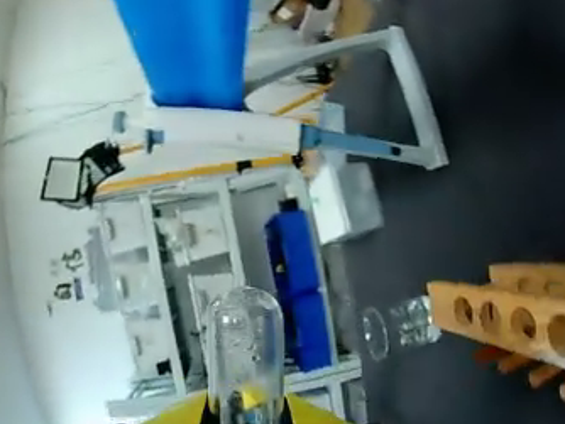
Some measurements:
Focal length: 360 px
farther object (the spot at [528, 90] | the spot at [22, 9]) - The spot at [22, 9].
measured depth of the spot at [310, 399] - 1.8 metres.
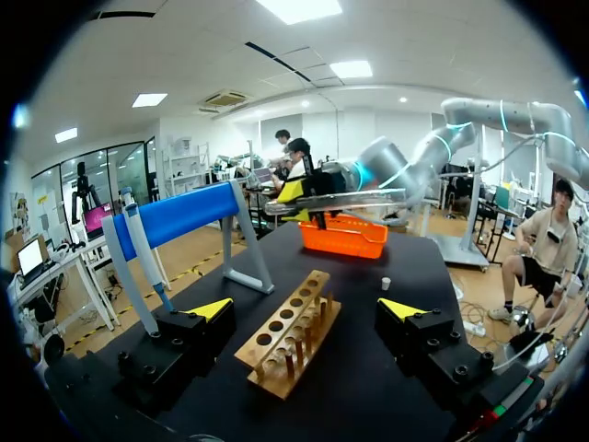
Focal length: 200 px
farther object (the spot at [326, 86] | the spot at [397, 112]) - The spot at [397, 112].
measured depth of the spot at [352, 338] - 0.3 metres.
